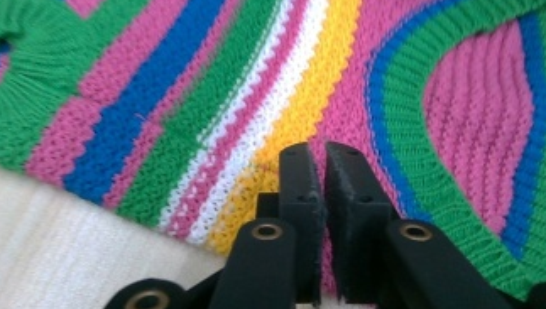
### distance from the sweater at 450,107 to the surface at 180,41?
approx 10.7 cm

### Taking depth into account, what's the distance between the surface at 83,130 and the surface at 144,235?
They're about 4.1 cm apart.

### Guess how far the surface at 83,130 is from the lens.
12.4 cm from the camera.

